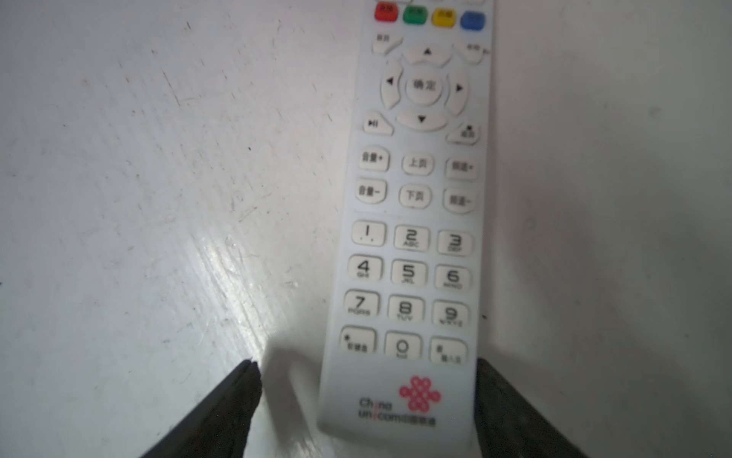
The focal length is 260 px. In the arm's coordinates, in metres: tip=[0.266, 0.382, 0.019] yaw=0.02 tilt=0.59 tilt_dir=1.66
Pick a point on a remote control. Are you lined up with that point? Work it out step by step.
Remote control: pixel (397, 377)
Where the gripper would land: (362, 371)
Offset right in the image ≈ 0.012 m
Offset up in the image ≈ 0.002 m
Image right, in the arm's axes = (cos(yaw), sin(yaw)) = (cos(0.02), sin(0.02)) = (1.000, 0.020)
Image up, in the arm's axes = (-sin(yaw), cos(yaw)) = (-0.020, 1.000)
Move = offset right × image right + offset up × image up = 0.012 × (1.000, 0.020) + 0.002 × (-0.020, 1.000) = (0.012, 0.002) m
New position = tip + move = (0.266, 0.382) + (0.012, 0.002) = (0.278, 0.384) m
Length of the move = √(0.012² + 0.002²) = 0.012 m
Lined up (within 0.02 m)? 0.012 < 0.02, so yes
